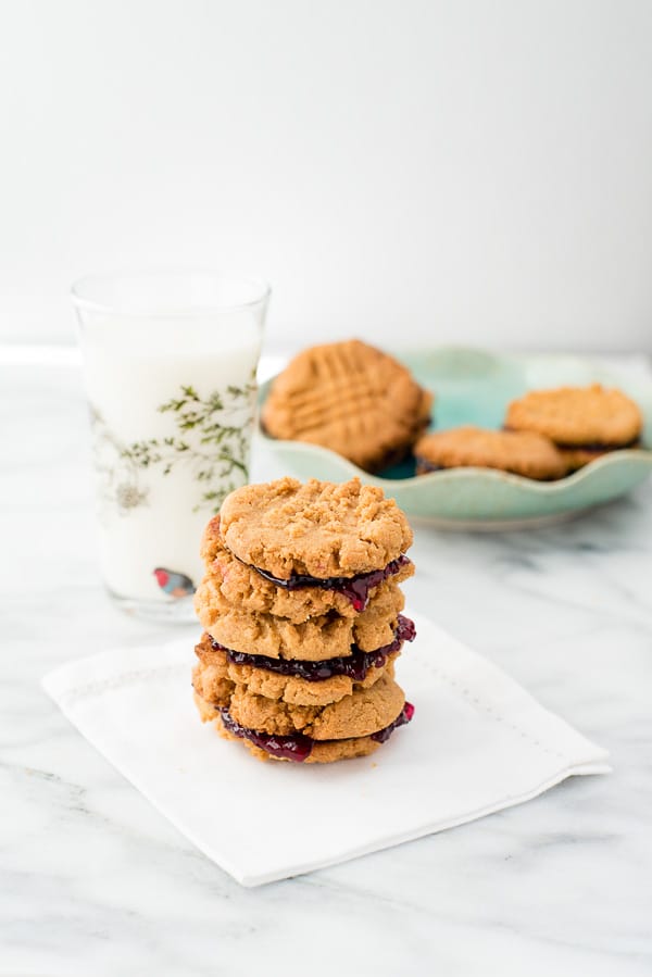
### Between the white linen napkin at [342, 798] and the glass of milk at [166, 420], which is at greater depth?
The more distant is the glass of milk.

### Between the cookie with crosshatch pattern at [349, 404] and the stack of cookies at [303, 619], which is at greater depth?
The more distant is the cookie with crosshatch pattern.

### Does the stack of cookies at [303, 619] fit in 0.035 meters of space side to side? Answer yes or no.
no

### Estimate depth: the peanut butter cookie at [297, 741].
Depth: 0.548 meters.

### Find the bigger object: the glass of milk at [166, 420] or the cookie with crosshatch pattern at [349, 404].
The glass of milk comes out bigger.

### Work out how long the peanut butter cookie at [297, 741] is.
That's around 0.062 meters.

